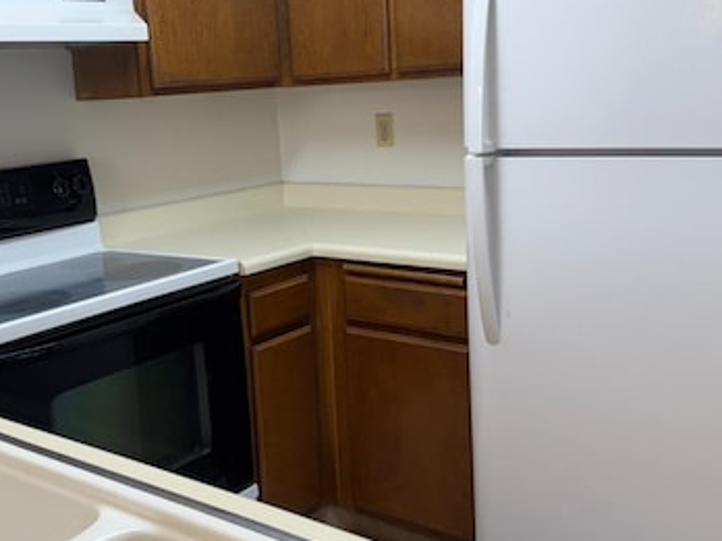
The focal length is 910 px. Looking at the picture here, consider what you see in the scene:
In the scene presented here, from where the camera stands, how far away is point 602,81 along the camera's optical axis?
1800mm

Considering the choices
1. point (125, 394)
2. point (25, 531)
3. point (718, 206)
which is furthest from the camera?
point (125, 394)

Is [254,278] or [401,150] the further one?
[401,150]

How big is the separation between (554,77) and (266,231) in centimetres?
120

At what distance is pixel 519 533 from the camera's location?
2.12 m

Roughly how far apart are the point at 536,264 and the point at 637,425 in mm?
372

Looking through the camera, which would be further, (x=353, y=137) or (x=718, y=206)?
(x=353, y=137)

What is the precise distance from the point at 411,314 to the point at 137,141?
1.06m

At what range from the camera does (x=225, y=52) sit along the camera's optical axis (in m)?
2.66

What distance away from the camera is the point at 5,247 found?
7.77 ft

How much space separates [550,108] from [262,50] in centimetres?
120

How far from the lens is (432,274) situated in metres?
2.32

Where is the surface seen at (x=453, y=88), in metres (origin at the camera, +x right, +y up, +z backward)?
(0.29, 0.57, -2.87)

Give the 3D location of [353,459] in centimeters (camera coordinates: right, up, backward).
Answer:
(-3, -53, -263)

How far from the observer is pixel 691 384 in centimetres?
183

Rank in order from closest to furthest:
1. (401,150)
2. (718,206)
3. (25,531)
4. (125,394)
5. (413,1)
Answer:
(25,531) → (718,206) → (125,394) → (413,1) → (401,150)

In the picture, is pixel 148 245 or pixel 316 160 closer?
pixel 148 245

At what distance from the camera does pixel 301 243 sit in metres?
2.54

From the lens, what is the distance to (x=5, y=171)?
237cm

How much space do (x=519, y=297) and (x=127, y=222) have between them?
1.31 m

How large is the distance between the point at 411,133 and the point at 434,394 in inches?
38.1

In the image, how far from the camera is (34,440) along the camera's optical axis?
47.0 inches

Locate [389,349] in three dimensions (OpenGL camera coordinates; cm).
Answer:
(7, -21, -245)
